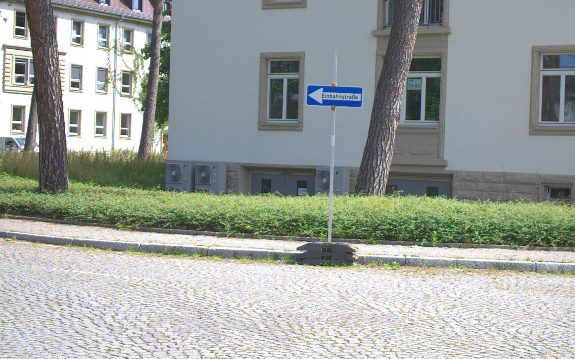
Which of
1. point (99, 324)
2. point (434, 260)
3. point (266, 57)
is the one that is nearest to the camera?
point (99, 324)

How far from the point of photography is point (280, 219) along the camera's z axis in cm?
1827

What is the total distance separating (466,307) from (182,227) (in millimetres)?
8169

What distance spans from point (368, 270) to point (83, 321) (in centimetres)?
614

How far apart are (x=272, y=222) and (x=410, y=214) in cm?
219

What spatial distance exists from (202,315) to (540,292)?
492cm

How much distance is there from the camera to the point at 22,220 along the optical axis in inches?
794

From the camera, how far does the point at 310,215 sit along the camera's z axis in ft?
59.8

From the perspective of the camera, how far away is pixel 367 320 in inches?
407

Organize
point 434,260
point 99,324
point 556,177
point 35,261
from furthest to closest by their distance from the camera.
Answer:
point 556,177 → point 434,260 → point 35,261 → point 99,324

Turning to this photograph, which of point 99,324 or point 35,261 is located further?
point 35,261

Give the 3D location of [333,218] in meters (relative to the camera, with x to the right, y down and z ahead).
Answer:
(0.73, 0.63, 18.15)

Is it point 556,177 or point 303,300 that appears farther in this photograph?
point 556,177

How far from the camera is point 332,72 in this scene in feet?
106

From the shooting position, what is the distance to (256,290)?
12.2 metres

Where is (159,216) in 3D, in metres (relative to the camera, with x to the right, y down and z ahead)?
(-2.12, 0.60, 18.93)

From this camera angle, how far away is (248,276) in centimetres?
1373

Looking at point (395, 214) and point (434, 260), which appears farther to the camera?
point (395, 214)

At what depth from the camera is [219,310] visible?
10598 mm

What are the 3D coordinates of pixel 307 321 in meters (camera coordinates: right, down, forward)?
(0.18, 1.24, 10.07)

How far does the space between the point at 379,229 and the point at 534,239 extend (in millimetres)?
2429

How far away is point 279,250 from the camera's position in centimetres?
1650

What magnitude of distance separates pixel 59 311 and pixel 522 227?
9586 millimetres
